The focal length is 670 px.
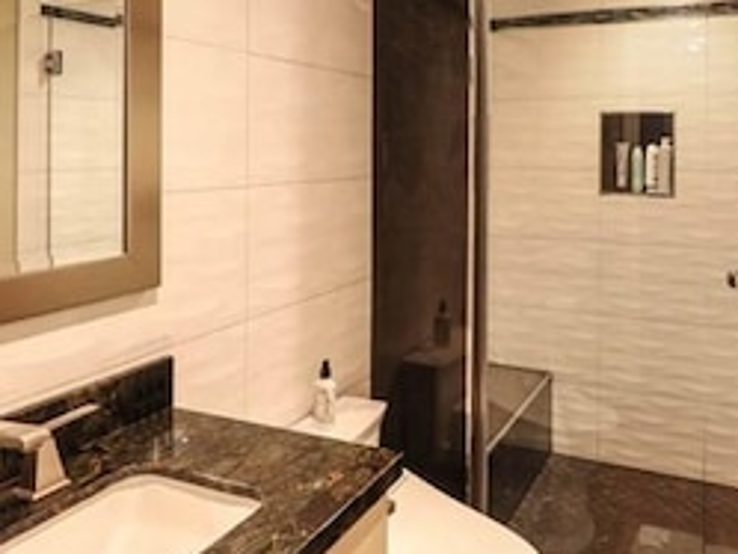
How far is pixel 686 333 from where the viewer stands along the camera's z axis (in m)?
2.37

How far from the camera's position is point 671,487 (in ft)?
8.15

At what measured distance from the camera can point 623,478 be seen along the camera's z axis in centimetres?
258

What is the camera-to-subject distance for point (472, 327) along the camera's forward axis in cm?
200

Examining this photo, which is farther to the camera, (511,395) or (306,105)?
(511,395)

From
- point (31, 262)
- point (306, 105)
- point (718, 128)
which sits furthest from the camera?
point (718, 128)

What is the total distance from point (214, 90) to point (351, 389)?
97 centimetres

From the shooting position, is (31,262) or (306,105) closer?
(31,262)

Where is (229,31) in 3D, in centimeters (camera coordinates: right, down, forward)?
(-29, -55, 148)

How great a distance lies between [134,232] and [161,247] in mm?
79

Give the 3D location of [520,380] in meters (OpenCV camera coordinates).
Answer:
(0.61, 0.37, 2.60)

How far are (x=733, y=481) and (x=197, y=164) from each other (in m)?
2.16

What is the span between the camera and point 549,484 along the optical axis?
8.50ft

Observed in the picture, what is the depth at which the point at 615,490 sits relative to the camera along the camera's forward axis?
8.29 feet

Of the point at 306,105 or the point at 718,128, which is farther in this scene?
the point at 718,128

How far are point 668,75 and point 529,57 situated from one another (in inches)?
20.9

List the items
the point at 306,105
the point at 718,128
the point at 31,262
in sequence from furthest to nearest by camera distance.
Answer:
1. the point at 718,128
2. the point at 306,105
3. the point at 31,262

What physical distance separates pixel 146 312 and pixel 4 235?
0.30 meters

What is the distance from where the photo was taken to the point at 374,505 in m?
1.15

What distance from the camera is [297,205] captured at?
1.75 meters

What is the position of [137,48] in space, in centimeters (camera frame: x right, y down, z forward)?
(-41, -44, 128)

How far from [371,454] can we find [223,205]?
0.65m

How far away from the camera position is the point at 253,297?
166 centimetres
